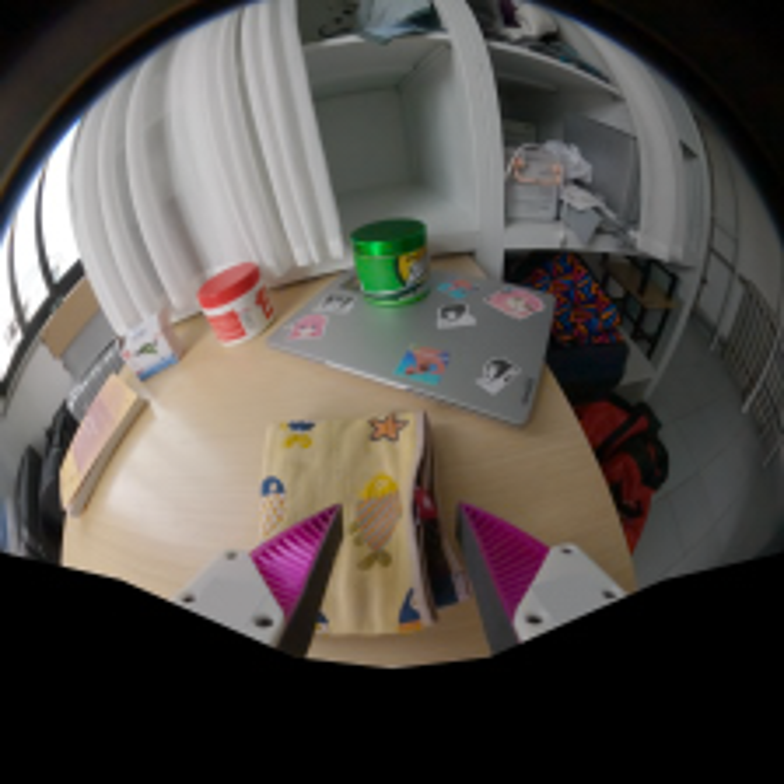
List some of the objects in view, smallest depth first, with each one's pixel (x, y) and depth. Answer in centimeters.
1. yellow folded cloth: [393, 568], 17.3 cm
2. silver laptop: [481, 344], 29.7 cm
3. green jar: [390, 257], 31.5 cm
4. white jar with red lid: [236, 302], 35.0 cm
5. small white box: [152, 348], 36.5 cm
6. small white box: [537, 197], 43.2 cm
7. colorful patterned bag: [586, 316], 60.7 cm
8. red bag: [624, 439], 80.1 cm

